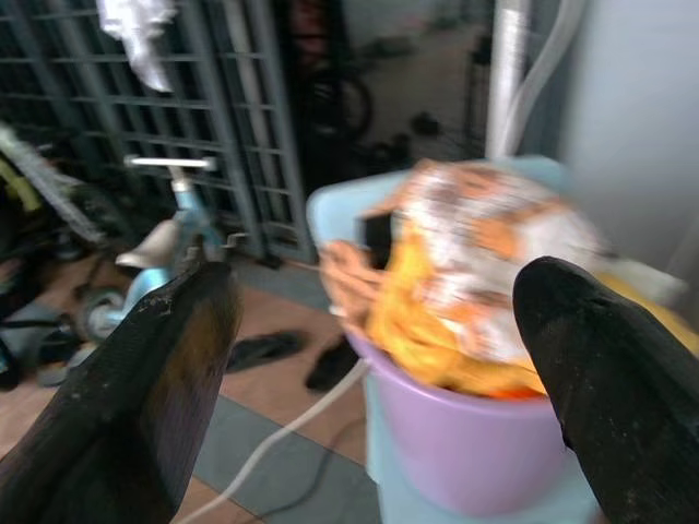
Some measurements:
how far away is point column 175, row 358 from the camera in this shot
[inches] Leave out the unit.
2.6
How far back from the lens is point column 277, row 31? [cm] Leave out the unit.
107.1
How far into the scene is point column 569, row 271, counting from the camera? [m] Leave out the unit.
0.091
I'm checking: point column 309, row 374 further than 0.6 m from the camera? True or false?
true
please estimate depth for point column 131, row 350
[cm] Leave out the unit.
6.3
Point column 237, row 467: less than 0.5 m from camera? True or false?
false
